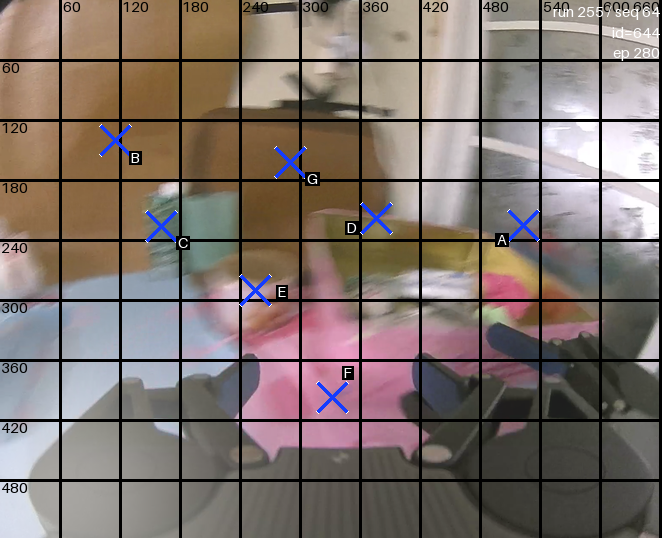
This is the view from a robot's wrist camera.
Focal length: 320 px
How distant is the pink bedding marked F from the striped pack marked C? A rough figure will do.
About 12 inches.
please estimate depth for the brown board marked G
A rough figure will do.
About 19 inches.
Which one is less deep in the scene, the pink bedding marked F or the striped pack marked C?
The pink bedding.
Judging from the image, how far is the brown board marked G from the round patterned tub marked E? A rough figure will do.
About 11 inches.
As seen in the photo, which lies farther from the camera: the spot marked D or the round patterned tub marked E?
The spot marked D.
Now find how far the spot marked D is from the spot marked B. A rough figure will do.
About 17 inches.
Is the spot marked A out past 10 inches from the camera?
Yes.
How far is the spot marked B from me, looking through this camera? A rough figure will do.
About 14 inches.
